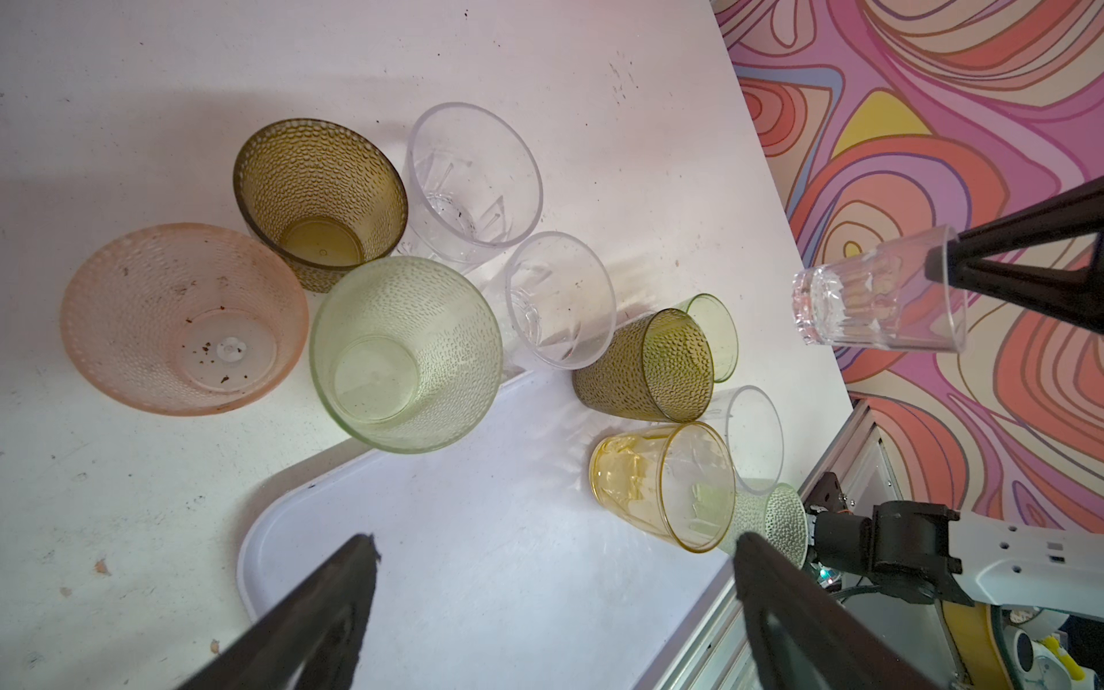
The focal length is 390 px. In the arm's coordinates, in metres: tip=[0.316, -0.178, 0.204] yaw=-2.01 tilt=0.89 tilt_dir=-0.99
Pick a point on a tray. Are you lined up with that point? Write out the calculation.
Tray: pixel (526, 593)
Going straight down, the gripper lands at: (392, 492)
Error right in the image ≈ 0.101 m
Error up in the image ≈ -0.072 m
Image right, in the arm's axes = (cos(yaw), sin(yaw)) = (cos(-2.01), sin(-2.01)) = (-0.425, -0.905)
Image up, in the arm's axes = (-sin(yaw), cos(yaw)) = (0.905, -0.425)
Move = error right × image right + error up × image up = 0.101 × (-0.425, -0.905) + (-0.072) × (0.905, -0.425) = (-0.108, -0.061) m
New position = tip + move = (0.316, -0.178) + (-0.108, -0.061) = (0.208, -0.239) m
Length of the move = √((-0.108)² + (-0.061)²) = 0.124 m
Lined up (within 0.02 m)? 0.124 ≥ 0.02, so no
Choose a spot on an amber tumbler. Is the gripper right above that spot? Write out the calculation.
Amber tumbler: pixel (650, 382)
Going straight down, the gripper lands at: (392, 492)
Error right in the image ≈ 0.143 m
Error up in the image ≈ 0.066 m
Image right, in the arm's axes = (cos(yaw), sin(yaw)) = (cos(-2.01), sin(-2.01)) = (-0.425, -0.905)
Image up, in the arm's axes = (-sin(yaw), cos(yaw)) = (0.905, -0.425)
Move = error right × image right + error up × image up = 0.143 × (-0.425, -0.905) + 0.066 × (0.905, -0.425) = (-0.001, -0.157) m
New position = tip + move = (0.316, -0.178) + (-0.001, -0.157) = (0.315, -0.335) m
Length of the move = √((-0.001)² + (-0.157)²) = 0.157 m
Lined up (within 0.02 m)? 0.157 ≥ 0.02, so no
